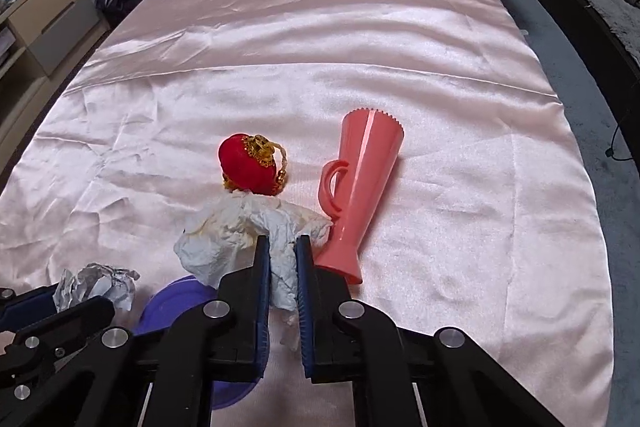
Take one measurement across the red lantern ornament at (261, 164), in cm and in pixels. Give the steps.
Physical span ≈ 4.0 cm
Edges: (219, 161), (286, 167)
Span in pixels = √((286 − 219)² + (167 − 161)²) = 67 px
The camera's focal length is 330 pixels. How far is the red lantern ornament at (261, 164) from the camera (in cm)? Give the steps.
Distance from the camera = focal length × physical span ÷ span in pixels = 330 × 4.0 ÷ 67 = 19.7 cm
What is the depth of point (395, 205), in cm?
17.4
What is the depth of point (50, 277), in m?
0.194
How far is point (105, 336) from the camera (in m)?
0.064
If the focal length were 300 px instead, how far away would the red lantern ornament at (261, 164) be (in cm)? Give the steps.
Distance from the camera = focal length × physical span ÷ span in pixels = 300 × 4.0 ÷ 67 = 17.9 cm
